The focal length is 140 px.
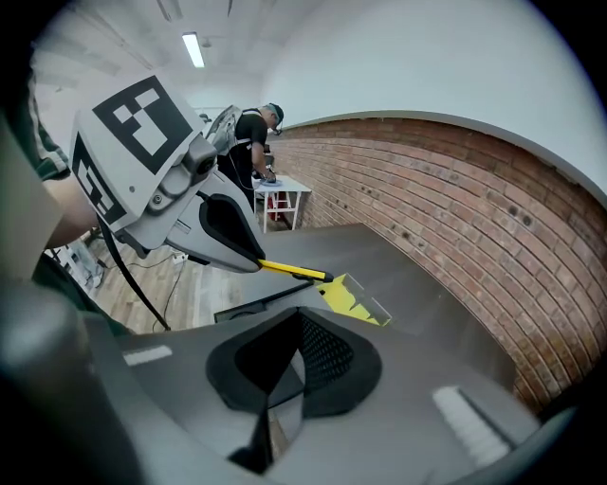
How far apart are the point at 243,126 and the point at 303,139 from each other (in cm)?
89.5

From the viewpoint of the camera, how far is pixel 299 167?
1664mm

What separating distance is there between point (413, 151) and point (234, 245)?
87.2cm

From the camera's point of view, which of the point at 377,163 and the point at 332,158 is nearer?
the point at 377,163

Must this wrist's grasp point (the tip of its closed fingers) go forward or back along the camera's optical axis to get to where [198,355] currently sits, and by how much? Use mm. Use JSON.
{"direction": "back", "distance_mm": 67}

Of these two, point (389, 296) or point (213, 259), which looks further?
point (389, 296)

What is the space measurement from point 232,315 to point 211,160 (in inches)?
11.20

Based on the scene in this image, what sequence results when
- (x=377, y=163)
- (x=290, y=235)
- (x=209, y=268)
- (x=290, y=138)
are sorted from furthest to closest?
(x=290, y=138), (x=209, y=268), (x=377, y=163), (x=290, y=235)

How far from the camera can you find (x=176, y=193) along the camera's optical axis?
8.1 centimetres

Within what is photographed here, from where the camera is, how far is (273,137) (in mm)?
2481

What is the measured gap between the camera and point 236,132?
0.822m

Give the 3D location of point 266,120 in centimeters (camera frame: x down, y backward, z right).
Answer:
(-93.3, -93.6, -27.7)

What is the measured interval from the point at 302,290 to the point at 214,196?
30.1cm

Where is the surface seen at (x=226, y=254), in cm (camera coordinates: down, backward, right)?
(1.5, -12.4, -7.0)

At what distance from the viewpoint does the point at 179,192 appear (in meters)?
0.083

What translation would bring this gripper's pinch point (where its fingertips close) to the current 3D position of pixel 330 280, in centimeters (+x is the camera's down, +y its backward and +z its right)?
(-0.5, -5.1, 4.0)

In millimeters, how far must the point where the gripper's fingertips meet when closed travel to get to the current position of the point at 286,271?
57

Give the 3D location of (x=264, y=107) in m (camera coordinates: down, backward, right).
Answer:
(-1.069, -0.912, -0.301)

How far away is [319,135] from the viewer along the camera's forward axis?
122.2cm

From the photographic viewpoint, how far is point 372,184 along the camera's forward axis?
2.681 feet

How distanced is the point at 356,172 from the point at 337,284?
0.812 m

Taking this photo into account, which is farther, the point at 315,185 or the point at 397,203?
the point at 315,185

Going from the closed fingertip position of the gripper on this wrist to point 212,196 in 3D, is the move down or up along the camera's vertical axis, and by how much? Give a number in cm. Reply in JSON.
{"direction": "up", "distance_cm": 9.4}

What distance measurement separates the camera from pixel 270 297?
31.2 cm

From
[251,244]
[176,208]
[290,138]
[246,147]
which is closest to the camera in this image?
[176,208]

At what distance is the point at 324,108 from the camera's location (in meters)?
0.918

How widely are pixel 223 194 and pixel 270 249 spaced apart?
0.449 m
